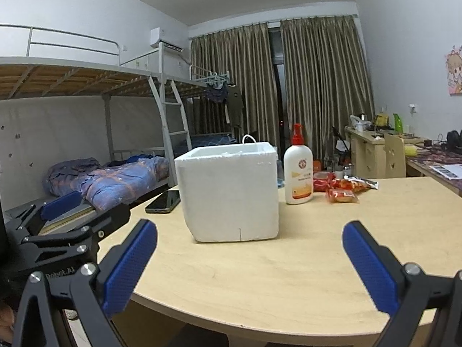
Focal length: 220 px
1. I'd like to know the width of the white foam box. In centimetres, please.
approx. 15.9 cm
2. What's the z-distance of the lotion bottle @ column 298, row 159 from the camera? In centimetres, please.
approx. 52.4 cm
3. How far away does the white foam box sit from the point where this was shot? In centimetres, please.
approx. 34.8 cm
